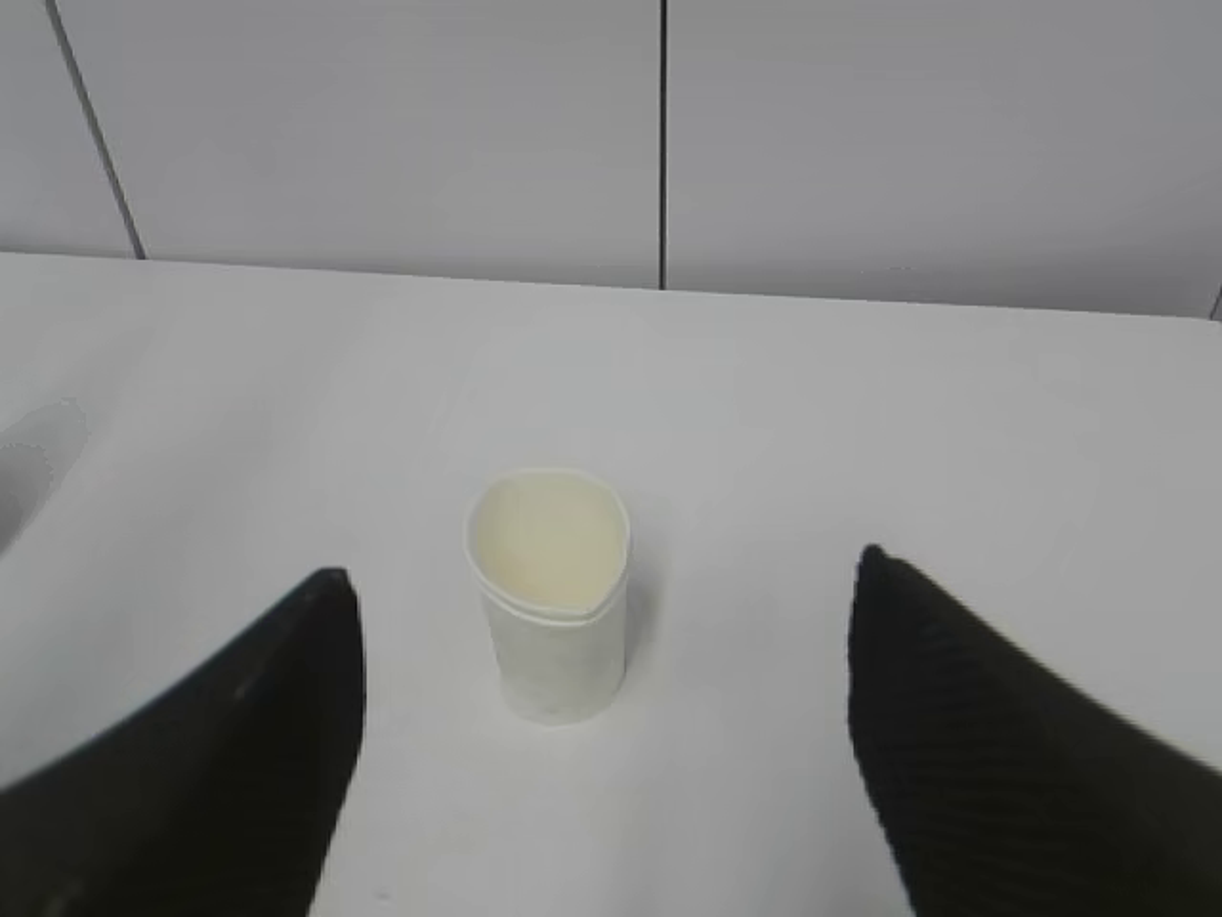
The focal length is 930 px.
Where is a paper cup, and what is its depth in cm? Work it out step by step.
Position in the image: (548, 535)
Edge pixels: (547, 470), (547, 723)
Size in pixels = 723 - 470 = 253 px
Actual size ≈ 10.5 cm
Distance = focal length · actual size / size in pixels = 930 · 10.5 / 253 = 38.6 cm
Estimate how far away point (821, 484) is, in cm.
50.5
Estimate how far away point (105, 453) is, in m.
0.543
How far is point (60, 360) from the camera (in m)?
0.617
